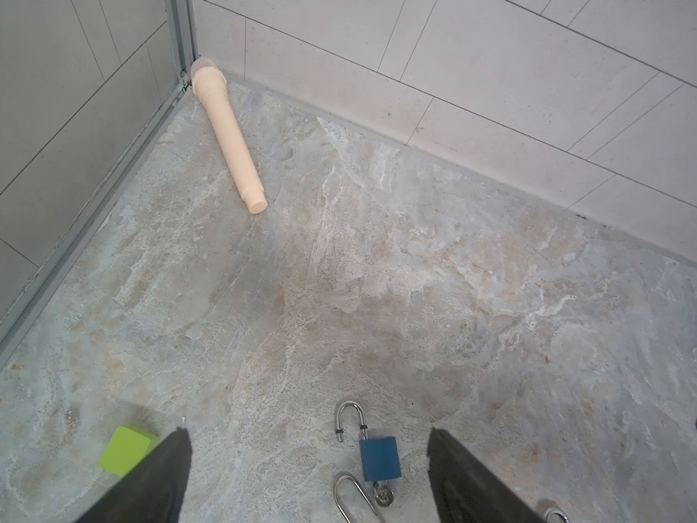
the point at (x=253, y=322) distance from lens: 0.32 metres
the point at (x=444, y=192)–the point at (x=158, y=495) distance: 0.52 metres
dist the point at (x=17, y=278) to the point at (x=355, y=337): 0.39 metres
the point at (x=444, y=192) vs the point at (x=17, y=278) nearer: the point at (x=17, y=278)
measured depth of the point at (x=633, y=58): 0.44 metres
